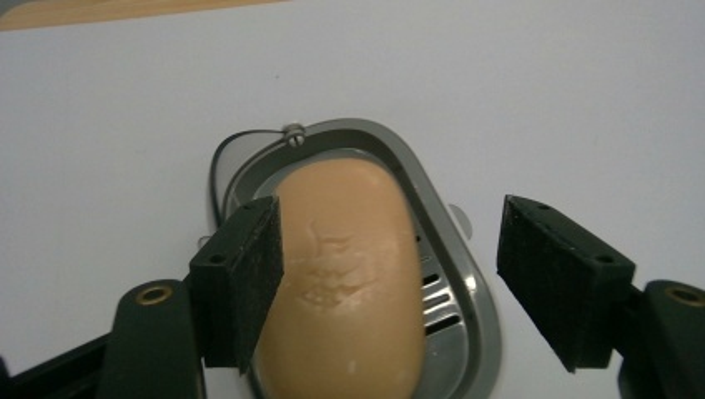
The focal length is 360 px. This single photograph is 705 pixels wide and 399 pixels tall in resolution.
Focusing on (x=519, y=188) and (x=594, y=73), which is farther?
(x=594, y=73)

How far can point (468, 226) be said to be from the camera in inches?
7.59

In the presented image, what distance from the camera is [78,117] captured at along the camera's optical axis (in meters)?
0.22

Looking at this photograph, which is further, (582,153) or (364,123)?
(582,153)

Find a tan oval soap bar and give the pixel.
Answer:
(350, 266)

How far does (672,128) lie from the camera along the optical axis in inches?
9.37

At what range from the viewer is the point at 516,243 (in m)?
0.09

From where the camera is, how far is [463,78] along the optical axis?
254 millimetres

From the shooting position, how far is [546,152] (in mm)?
222

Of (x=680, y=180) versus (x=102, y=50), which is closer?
(x=680, y=180)

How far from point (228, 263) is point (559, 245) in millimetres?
66

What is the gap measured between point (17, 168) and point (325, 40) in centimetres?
20.7

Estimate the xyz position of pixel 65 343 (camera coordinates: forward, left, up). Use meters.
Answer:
(0.154, 0.123, -0.062)

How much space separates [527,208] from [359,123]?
0.286ft

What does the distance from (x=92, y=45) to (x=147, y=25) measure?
0.04m

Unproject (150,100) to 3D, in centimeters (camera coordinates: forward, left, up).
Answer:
(23.0, 13.0, 6.4)

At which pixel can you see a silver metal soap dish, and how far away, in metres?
[461,250], 0.125 metres

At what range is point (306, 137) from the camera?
0.16 meters

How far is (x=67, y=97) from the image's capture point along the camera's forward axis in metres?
0.23
